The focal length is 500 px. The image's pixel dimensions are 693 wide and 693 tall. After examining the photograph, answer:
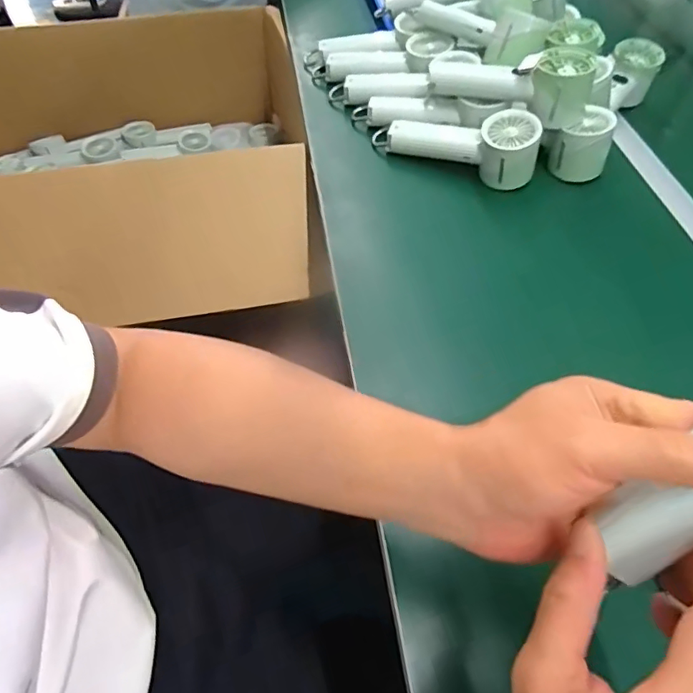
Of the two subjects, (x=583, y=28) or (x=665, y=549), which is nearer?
(x=665, y=549)

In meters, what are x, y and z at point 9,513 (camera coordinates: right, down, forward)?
(-0.192, 0.095, 0.285)

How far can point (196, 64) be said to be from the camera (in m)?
0.979

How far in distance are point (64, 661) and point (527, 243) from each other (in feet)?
1.759

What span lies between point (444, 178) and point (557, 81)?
5.90 inches

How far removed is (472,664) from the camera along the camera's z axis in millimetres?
406

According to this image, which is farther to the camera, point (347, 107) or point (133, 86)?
point (133, 86)

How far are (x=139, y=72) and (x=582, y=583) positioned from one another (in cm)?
111.9

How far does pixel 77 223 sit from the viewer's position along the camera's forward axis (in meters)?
0.606

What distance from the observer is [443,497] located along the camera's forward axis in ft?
0.785

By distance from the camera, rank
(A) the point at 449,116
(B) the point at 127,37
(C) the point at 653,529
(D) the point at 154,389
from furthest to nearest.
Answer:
(B) the point at 127,37, (A) the point at 449,116, (D) the point at 154,389, (C) the point at 653,529

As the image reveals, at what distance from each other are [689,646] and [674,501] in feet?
0.189

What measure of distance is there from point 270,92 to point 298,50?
272mm

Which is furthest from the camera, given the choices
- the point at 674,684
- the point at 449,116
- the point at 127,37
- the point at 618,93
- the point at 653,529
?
the point at 127,37

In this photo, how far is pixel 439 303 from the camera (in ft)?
1.822

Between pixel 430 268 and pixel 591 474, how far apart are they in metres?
0.375

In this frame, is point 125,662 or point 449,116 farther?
point 449,116

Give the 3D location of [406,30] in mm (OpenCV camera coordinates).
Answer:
(86, -450, 712)

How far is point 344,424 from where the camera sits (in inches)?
10.56

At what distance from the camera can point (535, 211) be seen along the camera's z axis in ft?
1.873

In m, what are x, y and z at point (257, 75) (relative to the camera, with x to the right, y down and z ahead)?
(-0.178, -0.542, 1.000)

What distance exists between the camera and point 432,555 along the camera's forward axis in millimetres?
452

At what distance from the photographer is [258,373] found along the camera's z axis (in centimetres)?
30.7
